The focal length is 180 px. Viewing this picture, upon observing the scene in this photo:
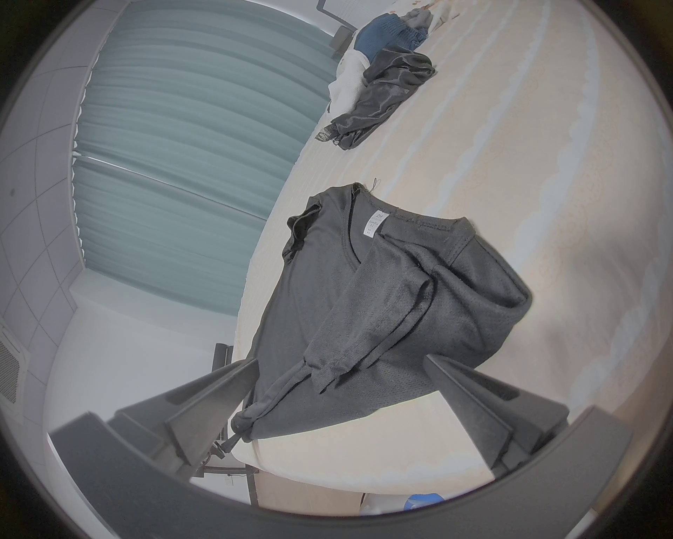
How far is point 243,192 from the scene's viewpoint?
4.800 ft

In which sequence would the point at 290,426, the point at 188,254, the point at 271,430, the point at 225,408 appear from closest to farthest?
1. the point at 225,408
2. the point at 290,426
3. the point at 271,430
4. the point at 188,254

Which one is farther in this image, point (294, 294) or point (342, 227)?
point (294, 294)

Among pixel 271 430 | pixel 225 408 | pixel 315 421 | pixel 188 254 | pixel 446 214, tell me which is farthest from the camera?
pixel 188 254

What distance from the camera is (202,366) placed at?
1.749m

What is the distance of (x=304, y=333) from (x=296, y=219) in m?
0.220

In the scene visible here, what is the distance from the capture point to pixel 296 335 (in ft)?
0.898

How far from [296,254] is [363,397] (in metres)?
0.316

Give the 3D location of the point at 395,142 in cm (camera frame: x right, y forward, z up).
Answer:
(8.0, 20.5, 16.8)

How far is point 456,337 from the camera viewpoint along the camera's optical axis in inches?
3.61

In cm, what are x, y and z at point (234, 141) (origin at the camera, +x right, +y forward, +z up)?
(-83.2, 117.6, 104.2)

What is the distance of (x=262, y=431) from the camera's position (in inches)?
11.00

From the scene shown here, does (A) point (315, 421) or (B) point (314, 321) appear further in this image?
(B) point (314, 321)

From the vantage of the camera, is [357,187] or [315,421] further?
[357,187]

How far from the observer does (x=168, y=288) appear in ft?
5.814

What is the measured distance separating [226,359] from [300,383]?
7.804 ft

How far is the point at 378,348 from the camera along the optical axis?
13.4 centimetres

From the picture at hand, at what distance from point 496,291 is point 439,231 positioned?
6.1 cm

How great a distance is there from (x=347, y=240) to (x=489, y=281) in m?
0.168

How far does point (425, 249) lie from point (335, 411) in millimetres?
170

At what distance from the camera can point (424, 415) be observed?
0.091 m

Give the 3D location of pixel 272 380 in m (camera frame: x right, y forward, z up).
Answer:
(-0.120, 0.303, -0.210)

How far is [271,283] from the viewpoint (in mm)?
535
